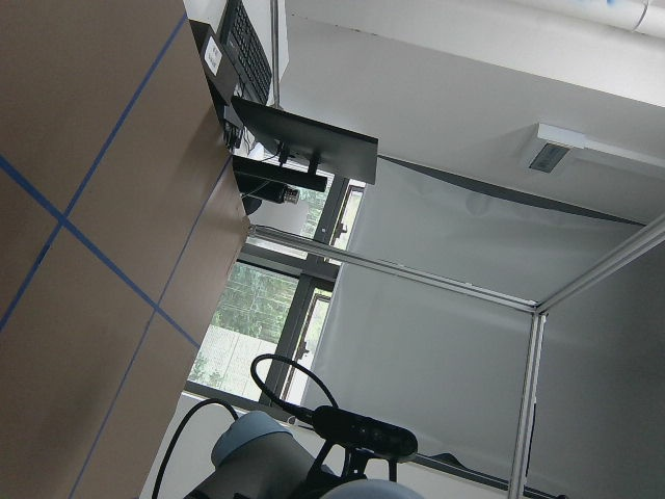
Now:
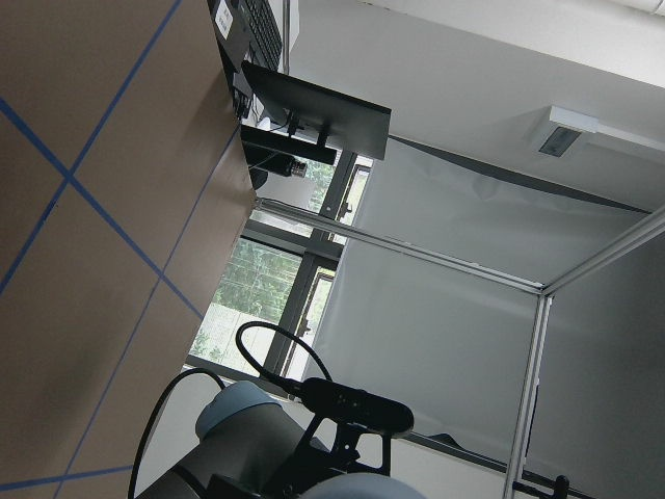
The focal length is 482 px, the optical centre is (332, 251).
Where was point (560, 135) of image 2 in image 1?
[549, 152]
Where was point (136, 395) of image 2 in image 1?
[134, 428]
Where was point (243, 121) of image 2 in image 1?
[235, 151]
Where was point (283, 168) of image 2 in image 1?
[275, 196]
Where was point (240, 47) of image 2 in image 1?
[230, 81]
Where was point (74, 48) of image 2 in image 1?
[66, 98]
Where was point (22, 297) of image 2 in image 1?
[18, 340]
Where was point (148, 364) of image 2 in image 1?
[145, 396]
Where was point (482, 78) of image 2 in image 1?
[470, 98]
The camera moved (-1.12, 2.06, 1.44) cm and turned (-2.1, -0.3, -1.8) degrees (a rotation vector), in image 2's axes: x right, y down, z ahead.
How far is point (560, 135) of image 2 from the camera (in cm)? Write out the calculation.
Match in image 1: (549, 152)
Lens distortion: small
Corrected for the turn = (549, 152) rotated by (2.1, 0.3, 1.8) degrees = (557, 140)
Shift in y = 140 - 135 = 5 px, too small to triangulate
Depth by eye ≈ 247.3 cm
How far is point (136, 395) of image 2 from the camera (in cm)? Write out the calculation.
Match in image 1: (134, 428)
Lens distortion: small
Corrected for the turn = (134, 428) rotated by (2.1, 0.3, 1.8) degrees = (134, 402)
Shift in y = 402 - 395 = 7 px, too small to triangulate
Depth by eye ≈ 105.8 cm
